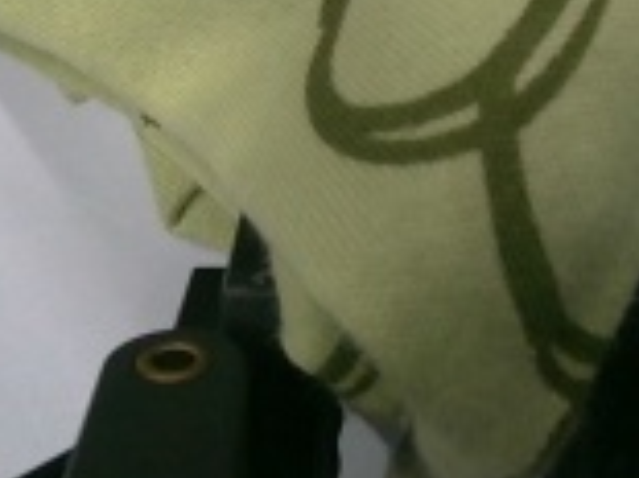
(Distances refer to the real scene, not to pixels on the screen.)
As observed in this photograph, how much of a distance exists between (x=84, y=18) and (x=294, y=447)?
1.59 inches

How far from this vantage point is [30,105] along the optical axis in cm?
12.9

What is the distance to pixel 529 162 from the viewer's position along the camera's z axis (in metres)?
0.053

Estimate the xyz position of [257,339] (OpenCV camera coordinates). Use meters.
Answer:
(-0.005, 0.008, 0.076)

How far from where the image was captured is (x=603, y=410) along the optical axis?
0.076 metres

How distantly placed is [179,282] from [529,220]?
0.072 m

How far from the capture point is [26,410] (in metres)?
0.119

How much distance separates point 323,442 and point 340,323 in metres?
0.026

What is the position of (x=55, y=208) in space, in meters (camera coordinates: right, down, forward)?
(-0.036, -0.004, 0.125)

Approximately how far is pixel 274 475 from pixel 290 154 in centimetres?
3.6

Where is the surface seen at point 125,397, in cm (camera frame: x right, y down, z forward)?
(-1.4, 1.2, 6.8)

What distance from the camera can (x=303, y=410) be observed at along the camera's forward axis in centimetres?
7.8

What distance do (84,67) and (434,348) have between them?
0.030 m

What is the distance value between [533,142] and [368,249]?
1.2cm

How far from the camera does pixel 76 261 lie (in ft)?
0.401

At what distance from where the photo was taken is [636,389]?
0.075 m

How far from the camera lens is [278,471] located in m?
0.080

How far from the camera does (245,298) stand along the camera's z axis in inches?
3.00
